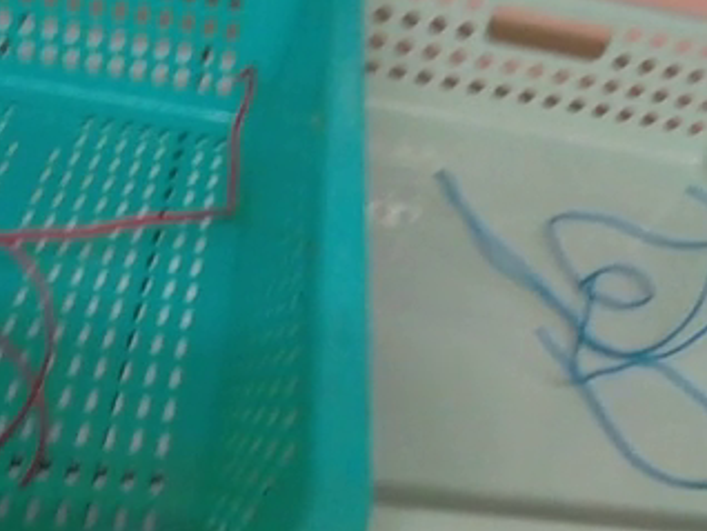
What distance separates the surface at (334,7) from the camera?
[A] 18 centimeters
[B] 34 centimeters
[B] 34 centimeters
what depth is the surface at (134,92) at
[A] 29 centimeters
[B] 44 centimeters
[B] 44 centimeters
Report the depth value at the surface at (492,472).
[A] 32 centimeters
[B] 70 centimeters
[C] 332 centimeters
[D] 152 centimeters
[A] 32 centimeters
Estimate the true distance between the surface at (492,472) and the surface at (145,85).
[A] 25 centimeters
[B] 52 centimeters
[A] 25 centimeters
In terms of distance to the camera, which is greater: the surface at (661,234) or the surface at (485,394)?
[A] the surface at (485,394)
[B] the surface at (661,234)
[B] the surface at (661,234)
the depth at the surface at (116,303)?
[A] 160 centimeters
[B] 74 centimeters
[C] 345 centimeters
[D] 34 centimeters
[D] 34 centimeters
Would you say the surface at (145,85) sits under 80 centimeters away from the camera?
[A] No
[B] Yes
[B] Yes
